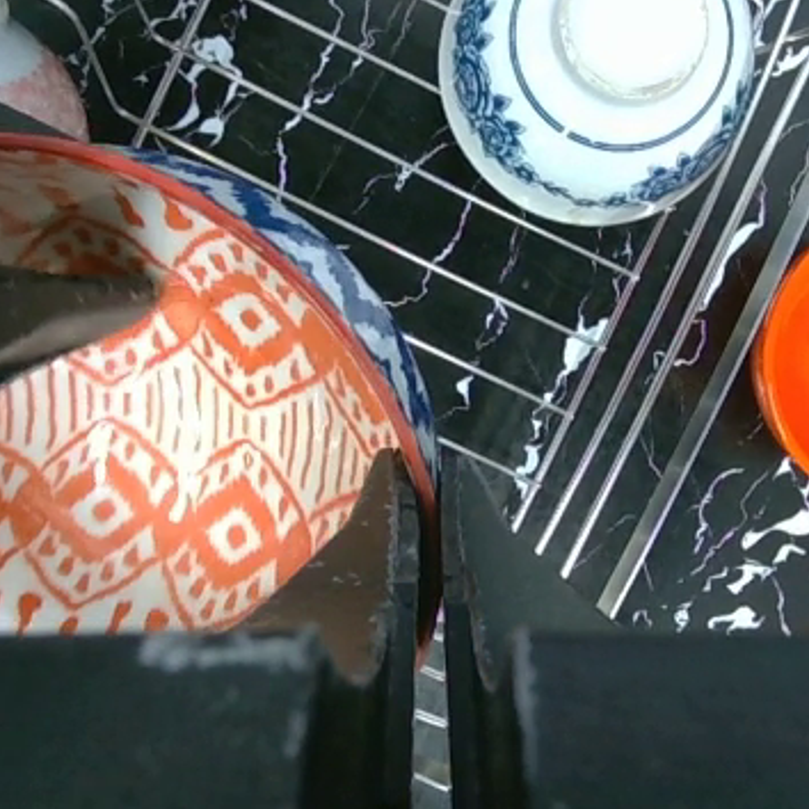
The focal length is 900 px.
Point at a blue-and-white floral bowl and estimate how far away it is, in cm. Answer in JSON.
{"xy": [599, 28], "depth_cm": 28.3}
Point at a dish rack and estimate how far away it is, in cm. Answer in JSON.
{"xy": [579, 353], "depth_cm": 37.3}
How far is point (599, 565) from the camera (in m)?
0.38
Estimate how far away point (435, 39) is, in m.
0.36
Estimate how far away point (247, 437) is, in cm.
18.7
